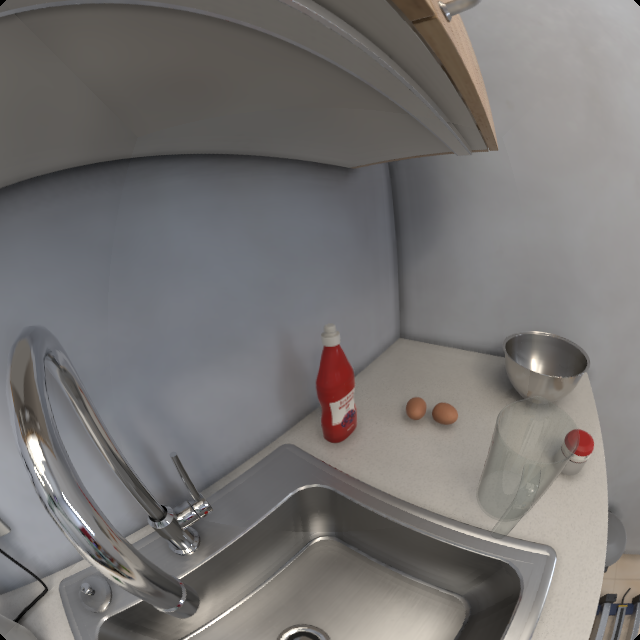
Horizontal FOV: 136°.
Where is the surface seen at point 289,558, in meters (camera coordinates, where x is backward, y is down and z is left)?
(-0.368, 0.451, 0.058)

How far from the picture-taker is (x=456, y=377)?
606mm

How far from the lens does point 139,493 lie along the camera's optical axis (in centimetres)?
21.6

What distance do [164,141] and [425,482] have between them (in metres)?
0.585

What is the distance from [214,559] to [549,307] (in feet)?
2.862

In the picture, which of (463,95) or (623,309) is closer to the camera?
(463,95)

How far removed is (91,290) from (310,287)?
0.374 meters

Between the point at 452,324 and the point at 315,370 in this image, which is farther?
the point at 452,324

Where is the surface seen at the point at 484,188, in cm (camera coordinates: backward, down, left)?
(-54.3, -33.5, -41.9)

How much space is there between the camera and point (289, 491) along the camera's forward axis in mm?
369

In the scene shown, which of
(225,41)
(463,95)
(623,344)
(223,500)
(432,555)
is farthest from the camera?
(623,344)

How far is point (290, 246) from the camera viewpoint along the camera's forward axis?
46.0 cm

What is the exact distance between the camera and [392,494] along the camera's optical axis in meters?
0.342

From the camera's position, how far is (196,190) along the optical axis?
312 mm

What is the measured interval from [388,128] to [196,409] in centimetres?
48.6

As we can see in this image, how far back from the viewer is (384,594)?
281mm

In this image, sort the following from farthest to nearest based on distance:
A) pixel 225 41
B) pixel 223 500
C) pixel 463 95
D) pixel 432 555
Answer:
1. pixel 223 500
2. pixel 432 555
3. pixel 463 95
4. pixel 225 41

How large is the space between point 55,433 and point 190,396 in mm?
305

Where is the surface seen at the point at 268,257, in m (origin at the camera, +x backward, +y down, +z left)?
(-0.427, -0.102, 0.084)

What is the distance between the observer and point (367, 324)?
0.696 metres

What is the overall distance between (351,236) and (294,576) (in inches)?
28.26

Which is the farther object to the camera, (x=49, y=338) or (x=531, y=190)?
(x=531, y=190)

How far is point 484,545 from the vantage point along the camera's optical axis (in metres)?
0.218
